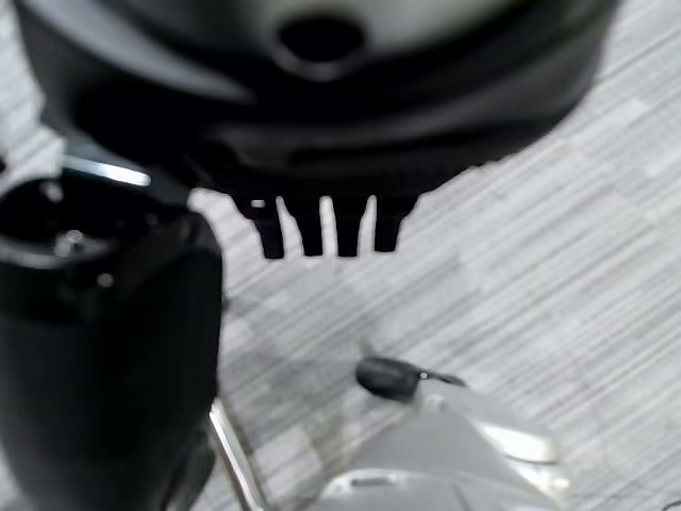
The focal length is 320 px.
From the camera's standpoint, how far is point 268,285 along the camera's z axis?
68.0 cm

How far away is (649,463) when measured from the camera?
20.17 inches

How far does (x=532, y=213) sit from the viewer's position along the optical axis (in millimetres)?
605

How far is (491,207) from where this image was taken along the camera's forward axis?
0.622 m

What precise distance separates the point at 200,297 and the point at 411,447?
8.69 inches

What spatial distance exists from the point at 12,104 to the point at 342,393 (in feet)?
2.950

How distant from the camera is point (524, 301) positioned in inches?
22.90

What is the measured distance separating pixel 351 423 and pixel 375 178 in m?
0.613

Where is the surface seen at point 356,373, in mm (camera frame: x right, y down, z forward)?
(35, 202, 610)

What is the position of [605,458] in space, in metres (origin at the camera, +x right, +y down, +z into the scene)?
(0.442, 0.317, 0.525)

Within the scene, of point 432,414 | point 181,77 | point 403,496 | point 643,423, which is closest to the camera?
point 181,77

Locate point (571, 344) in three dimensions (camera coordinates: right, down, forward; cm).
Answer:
(40.5, 13.5, 55.8)

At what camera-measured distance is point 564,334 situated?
56.2cm

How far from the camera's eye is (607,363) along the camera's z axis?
545mm

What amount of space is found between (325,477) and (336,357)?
213mm

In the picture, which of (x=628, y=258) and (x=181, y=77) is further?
(x=628, y=258)

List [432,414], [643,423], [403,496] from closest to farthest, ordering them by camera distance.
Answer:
1. [403,496]
2. [432,414]
3. [643,423]

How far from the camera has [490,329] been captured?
1.915 ft

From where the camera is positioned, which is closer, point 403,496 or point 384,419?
point 403,496

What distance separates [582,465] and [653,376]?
0.625 feet

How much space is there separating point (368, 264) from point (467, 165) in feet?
1.909

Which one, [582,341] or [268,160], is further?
[582,341]

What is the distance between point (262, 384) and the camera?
0.643 metres
